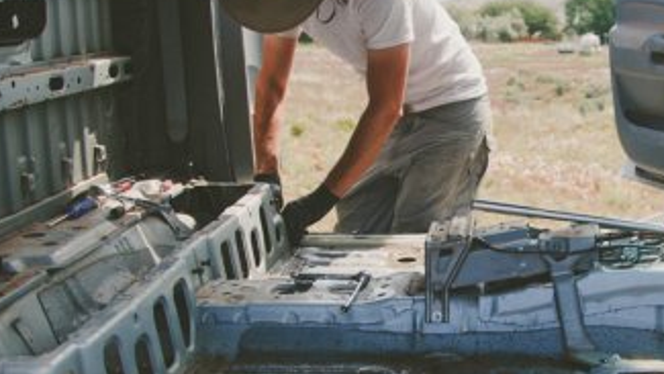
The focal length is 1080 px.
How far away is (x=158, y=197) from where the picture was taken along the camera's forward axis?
3471mm

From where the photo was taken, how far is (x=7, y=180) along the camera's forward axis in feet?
9.67

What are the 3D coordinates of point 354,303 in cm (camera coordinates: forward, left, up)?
(297, -6, -32)

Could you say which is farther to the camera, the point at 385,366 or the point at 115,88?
the point at 115,88

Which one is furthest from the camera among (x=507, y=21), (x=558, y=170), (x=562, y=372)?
(x=507, y=21)

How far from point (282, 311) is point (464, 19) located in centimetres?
1945

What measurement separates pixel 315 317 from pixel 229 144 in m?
1.06

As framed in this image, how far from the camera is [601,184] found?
8.48m

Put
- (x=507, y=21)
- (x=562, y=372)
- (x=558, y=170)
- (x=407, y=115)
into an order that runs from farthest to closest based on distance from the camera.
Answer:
(x=507, y=21)
(x=558, y=170)
(x=407, y=115)
(x=562, y=372)

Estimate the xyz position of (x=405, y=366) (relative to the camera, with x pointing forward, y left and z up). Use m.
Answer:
(2.84, -0.19, -0.47)

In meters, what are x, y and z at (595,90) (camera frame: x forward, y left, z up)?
(12.67, -3.14, 1.16)

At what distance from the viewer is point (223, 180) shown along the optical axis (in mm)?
3832

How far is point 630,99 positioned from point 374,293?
158 cm

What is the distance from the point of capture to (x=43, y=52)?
3160 millimetres

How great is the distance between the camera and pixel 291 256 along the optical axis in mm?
3653

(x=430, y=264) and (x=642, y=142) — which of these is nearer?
(x=430, y=264)

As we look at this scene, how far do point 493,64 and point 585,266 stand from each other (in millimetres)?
13274

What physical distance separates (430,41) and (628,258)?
145cm

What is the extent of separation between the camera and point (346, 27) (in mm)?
3959

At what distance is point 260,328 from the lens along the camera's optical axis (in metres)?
2.98

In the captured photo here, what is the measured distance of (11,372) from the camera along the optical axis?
209cm

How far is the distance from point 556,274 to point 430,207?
1326 millimetres

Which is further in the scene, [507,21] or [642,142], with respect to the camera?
[507,21]
